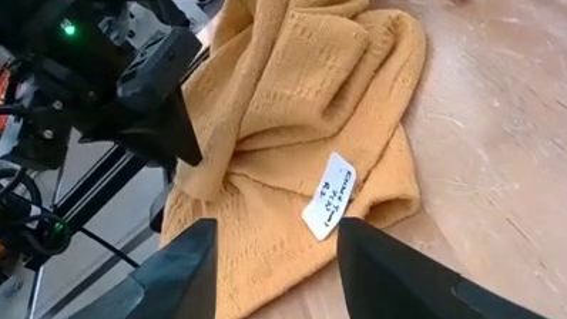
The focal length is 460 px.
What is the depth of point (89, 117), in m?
0.31
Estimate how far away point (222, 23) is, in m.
0.38
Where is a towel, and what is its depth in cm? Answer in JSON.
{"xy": [301, 87], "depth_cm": 31.4}
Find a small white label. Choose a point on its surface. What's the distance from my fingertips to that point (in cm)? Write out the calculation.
Where the fingertips would meet: pixel (281, 240), depth: about 10.9 cm
Small white label: pixel (326, 208), depth: about 27.7 cm
Ahead = object depth - fingertip depth = 27.7 - 10.9 = 16.8 cm
Right of the fingertips: about 4.3 cm
Down from the fingertips: about 0.9 cm
Total distance = sqrt(ahead^2 + right^2 + down^2) = sqrt(16.8^2 + 4.3^2 + 0.9^2) = 17.4 cm
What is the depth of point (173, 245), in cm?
8.7
